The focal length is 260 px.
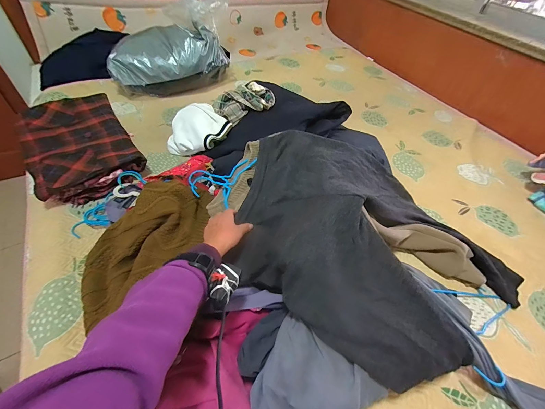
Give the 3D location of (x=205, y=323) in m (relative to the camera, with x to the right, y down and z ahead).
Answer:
(-0.129, 0.228, 0.501)

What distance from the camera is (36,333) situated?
559 mm

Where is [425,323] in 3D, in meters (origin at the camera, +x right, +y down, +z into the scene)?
(0.284, 0.220, 0.483)

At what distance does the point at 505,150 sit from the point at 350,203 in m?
1.102

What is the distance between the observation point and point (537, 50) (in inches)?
44.14

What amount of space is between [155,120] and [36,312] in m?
0.858

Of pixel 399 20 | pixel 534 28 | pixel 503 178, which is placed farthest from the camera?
pixel 399 20

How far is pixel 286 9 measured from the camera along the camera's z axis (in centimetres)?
188.6

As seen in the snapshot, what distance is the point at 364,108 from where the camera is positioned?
133.5cm

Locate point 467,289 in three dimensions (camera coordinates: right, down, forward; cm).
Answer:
(54.0, 23.5, 72.3)

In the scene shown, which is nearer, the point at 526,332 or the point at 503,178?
the point at 526,332

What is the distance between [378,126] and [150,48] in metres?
1.109

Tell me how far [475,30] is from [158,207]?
1.704 m

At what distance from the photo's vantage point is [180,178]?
79.2 cm

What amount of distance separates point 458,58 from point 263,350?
174.6 cm

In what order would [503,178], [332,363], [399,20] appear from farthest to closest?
[399,20]
[503,178]
[332,363]

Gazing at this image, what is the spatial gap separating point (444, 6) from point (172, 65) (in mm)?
1509

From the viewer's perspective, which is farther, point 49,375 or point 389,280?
point 389,280

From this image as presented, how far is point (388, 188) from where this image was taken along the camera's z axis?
74.2cm

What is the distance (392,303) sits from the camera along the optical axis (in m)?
0.482

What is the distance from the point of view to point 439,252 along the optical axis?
736mm

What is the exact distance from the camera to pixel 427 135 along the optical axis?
1221 millimetres

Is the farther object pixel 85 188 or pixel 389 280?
pixel 85 188
